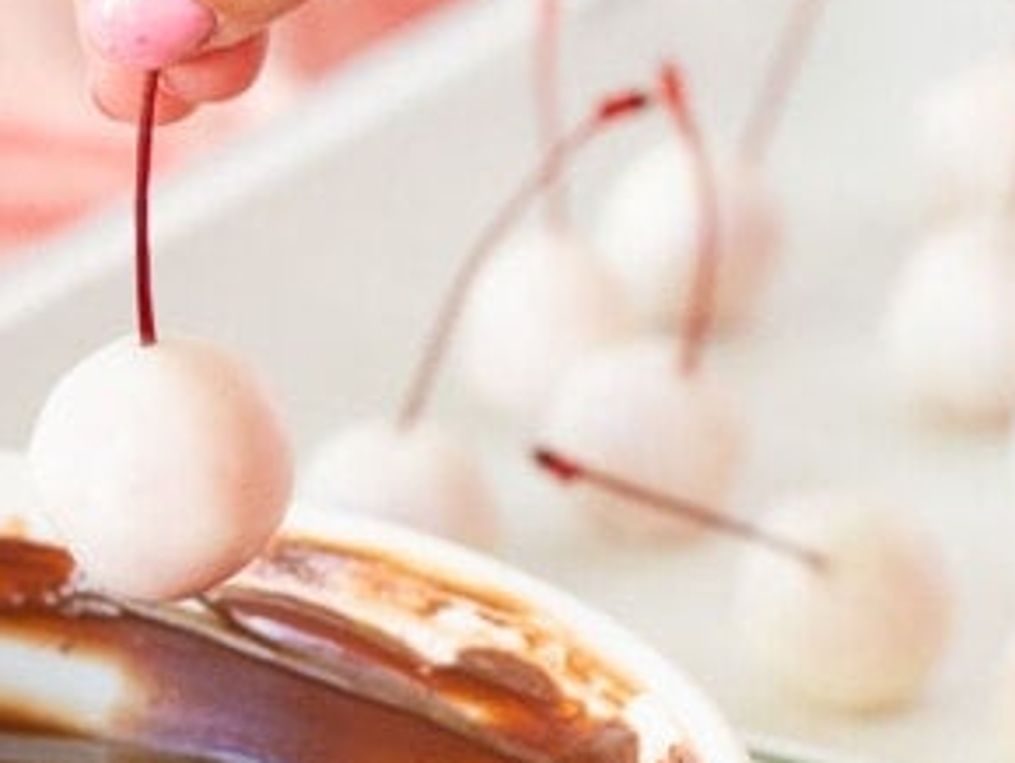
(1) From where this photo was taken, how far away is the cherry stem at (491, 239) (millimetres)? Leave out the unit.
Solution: 639
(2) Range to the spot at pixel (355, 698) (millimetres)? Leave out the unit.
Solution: 495
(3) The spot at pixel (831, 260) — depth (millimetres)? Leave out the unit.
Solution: 727
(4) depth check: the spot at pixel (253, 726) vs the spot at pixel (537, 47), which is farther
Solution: spot at pixel (537, 47)
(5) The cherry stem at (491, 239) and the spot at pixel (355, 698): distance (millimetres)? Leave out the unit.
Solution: 152
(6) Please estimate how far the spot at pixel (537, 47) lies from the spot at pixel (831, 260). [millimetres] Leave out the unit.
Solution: 57
